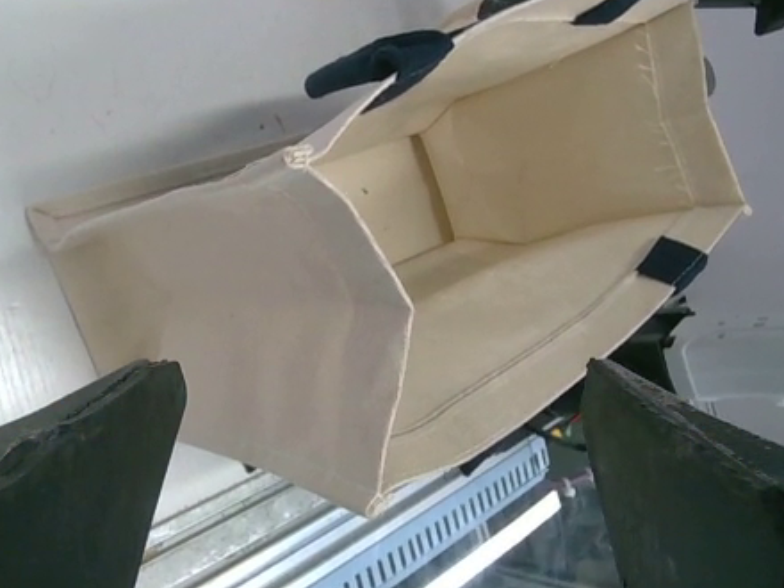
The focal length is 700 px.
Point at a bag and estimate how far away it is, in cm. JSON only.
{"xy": [371, 298], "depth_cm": 25.6}
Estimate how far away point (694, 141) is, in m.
0.423
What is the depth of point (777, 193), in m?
0.760
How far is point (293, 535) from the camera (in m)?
0.485
